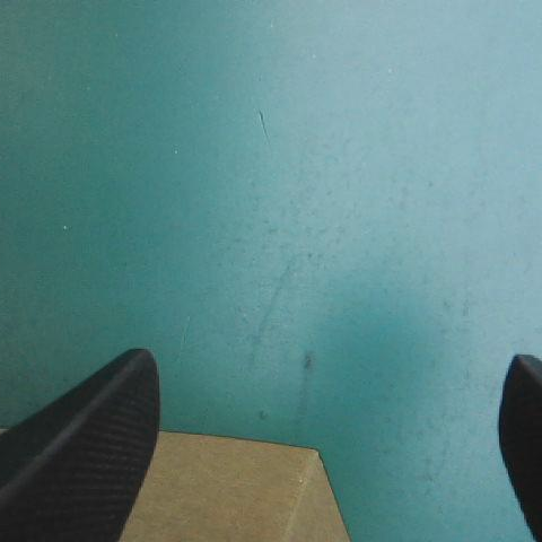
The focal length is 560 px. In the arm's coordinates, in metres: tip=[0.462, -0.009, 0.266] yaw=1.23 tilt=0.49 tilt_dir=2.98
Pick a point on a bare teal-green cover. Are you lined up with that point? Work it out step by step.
Bare teal-green cover: at (359, 169)
Going straight down, the gripper lands at: (355, 344)
Offset right in the picture ≈ 0.001 m
Offset up in the picture ≈ 0.098 m
Picture right, in the arm's axes = (cos(yaw), sin(yaw)) = (cos(1.23), sin(1.23)) = (0.334, 0.942)
Picture up, in the arm's axes = (-sin(yaw), cos(yaw)) = (-0.942, 0.334)
Move = offset right × picture right + offset up × picture up = 0.001 × (0.334, 0.942) + 0.098 × (-0.942, 0.334) = (-0.092, 0.034) m
New position = tip + move = (0.462, -0.009) + (-0.092, 0.034) = (0.370, 0.025) m
Distance to move = √((-0.092)² + 0.034²) = 0.098 m
Lined up (within 0.02 m)? 0.098 ≥ 0.02, so no
